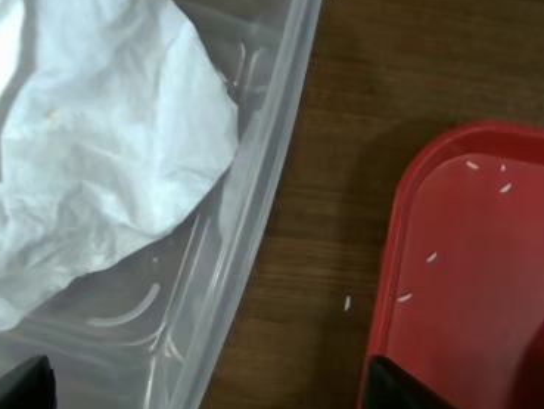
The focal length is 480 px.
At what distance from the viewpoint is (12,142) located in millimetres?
197

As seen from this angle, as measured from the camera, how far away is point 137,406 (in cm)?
22.5

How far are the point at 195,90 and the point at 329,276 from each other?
11.4 cm

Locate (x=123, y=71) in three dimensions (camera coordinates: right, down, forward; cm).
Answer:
(-6.2, -5.5, 19.4)

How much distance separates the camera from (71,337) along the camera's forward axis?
0.218 metres

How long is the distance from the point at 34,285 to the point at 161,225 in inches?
2.36

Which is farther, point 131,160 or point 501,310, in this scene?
point 501,310

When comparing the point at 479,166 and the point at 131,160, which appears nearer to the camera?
the point at 131,160

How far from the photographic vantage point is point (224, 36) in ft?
0.766

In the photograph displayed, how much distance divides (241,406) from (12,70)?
19.0cm

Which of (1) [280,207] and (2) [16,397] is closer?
(2) [16,397]

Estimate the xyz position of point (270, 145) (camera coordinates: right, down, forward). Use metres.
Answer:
(-0.001, -0.024, 0.200)

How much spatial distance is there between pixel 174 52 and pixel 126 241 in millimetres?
85

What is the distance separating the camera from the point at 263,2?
24.1cm

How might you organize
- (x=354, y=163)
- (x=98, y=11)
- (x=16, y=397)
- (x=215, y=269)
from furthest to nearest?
(x=354, y=163) > (x=215, y=269) > (x=98, y=11) > (x=16, y=397)

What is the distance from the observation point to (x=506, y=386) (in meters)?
0.256

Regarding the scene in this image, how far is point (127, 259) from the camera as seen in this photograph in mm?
222

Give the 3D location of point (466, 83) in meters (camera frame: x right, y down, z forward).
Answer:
(0.099, -0.062, 0.260)

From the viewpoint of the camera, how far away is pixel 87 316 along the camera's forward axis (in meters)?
0.219

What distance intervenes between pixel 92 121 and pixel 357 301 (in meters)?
0.155

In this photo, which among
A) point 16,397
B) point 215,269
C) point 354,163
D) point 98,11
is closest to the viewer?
point 16,397

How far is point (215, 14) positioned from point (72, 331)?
6.67 inches

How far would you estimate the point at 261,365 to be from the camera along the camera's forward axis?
9.40 inches
